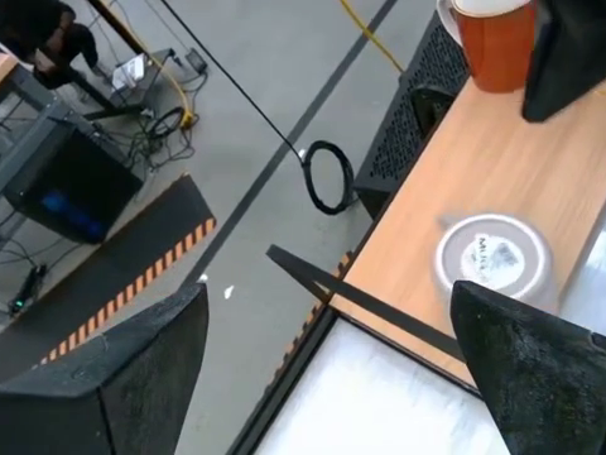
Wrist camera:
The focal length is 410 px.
From the hand's current position, the white mug seen at (493, 257) is to the right.
Counting only the direction the gripper points, the white mug seen at (493, 257) is ahead of the jaw tips by 19.7 cm.
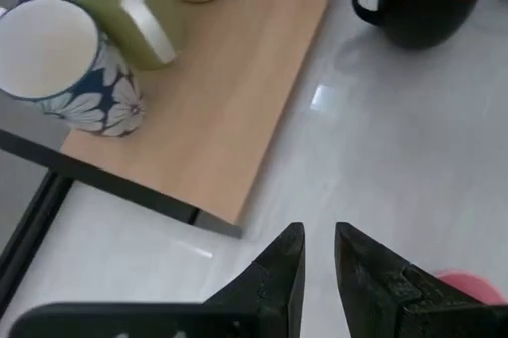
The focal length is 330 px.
From the hand's current position, the blue-flowered mug seen at (53, 65) is to the left.
Counting only the direction the gripper points, the blue-flowered mug seen at (53, 65) is ahead of the jaw tips by 14.8 cm.
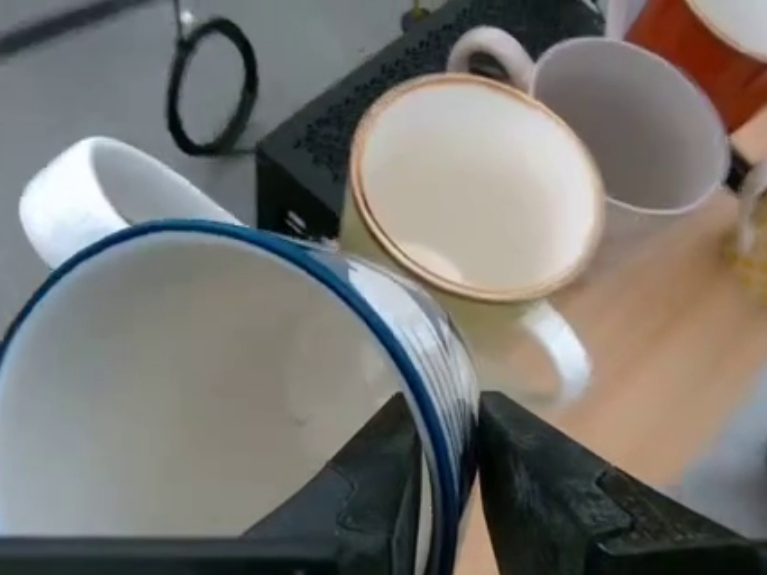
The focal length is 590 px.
From the hand's current position, the cream mug seen at (475, 193) is to the right.
Counting only the direction the gripper points, the cream mug seen at (475, 193) is ahead of the jaw tips by 11.2 cm.
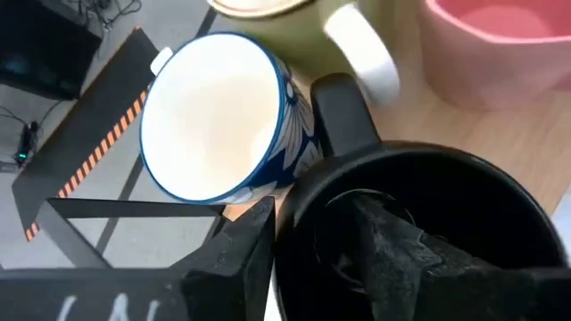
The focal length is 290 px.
From the hand's current position, the black mug seen at (419, 187) is to the right.
Counting only the direction the gripper points, the black mug seen at (419, 187) is ahead of the jaw tips by 1.5 cm.
